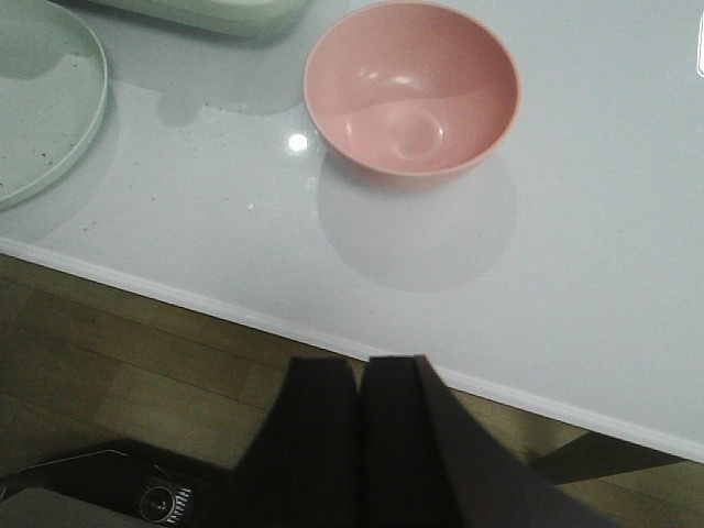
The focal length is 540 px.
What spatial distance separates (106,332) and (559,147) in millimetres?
1011

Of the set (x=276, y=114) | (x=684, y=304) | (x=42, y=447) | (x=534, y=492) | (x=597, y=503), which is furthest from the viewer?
(x=42, y=447)

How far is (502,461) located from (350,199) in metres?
0.301

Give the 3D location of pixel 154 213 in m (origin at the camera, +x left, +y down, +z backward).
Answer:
(0.129, -0.025, -0.361)

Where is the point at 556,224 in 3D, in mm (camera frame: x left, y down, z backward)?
(-137, -17, -361)

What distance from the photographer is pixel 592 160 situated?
38.1 cm

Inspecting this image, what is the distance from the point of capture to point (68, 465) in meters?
0.932

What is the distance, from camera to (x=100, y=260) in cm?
34.8

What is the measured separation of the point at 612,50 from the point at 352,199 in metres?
0.238

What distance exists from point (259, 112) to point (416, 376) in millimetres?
329

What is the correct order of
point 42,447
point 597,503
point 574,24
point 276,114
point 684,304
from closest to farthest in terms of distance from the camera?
point 684,304
point 276,114
point 574,24
point 597,503
point 42,447

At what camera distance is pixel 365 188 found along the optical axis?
37.1 cm

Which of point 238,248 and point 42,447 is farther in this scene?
point 42,447

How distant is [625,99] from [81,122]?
1.279 ft

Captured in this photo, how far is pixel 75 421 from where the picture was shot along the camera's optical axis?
41.81 inches

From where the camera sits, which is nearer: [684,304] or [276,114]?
[684,304]

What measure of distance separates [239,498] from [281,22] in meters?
0.367

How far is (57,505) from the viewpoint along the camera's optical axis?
32.28 inches

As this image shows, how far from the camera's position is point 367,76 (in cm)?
37.2

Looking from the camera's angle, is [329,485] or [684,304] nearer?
[329,485]

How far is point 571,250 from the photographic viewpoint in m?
0.354

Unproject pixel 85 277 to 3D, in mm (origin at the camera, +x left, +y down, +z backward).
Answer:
(167, 17, -345)

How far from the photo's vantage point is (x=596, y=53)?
1.374 ft
